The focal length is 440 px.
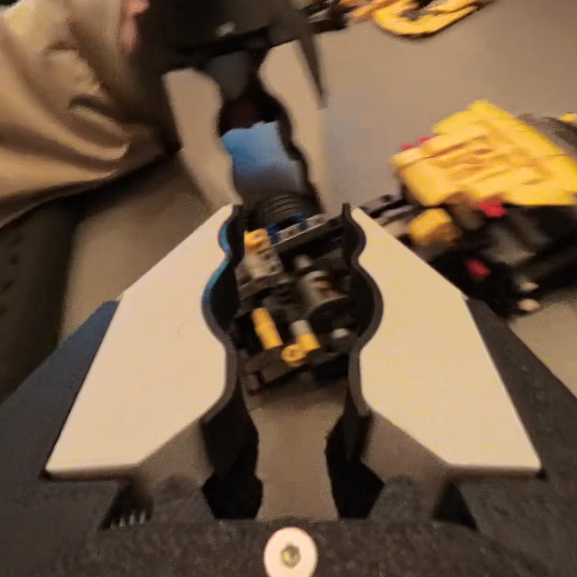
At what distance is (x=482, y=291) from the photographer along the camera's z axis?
0.646 feet

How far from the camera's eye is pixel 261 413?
8.58 inches

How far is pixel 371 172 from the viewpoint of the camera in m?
0.29

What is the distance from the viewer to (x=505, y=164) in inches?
6.98

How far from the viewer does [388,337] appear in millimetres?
85

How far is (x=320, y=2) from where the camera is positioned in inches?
16.65

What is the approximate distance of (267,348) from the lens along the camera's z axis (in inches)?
8.36

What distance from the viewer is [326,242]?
0.763ft

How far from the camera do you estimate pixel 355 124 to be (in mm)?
321
